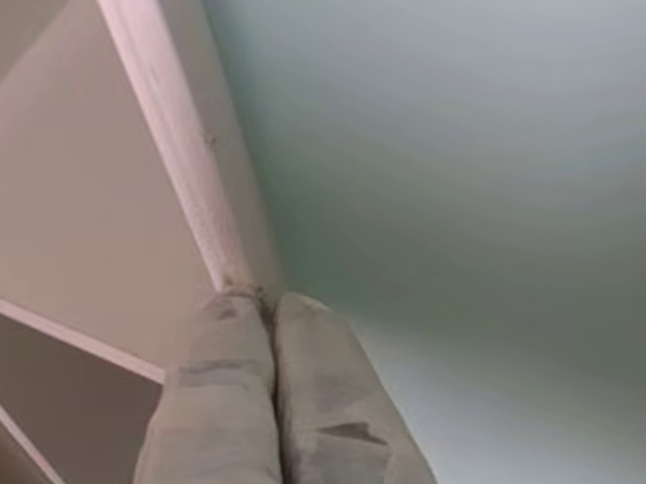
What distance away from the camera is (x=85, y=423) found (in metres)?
0.79

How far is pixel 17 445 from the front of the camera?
741 millimetres

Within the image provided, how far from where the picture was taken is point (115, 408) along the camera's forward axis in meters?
0.82

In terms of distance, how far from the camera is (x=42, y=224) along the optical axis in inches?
19.36
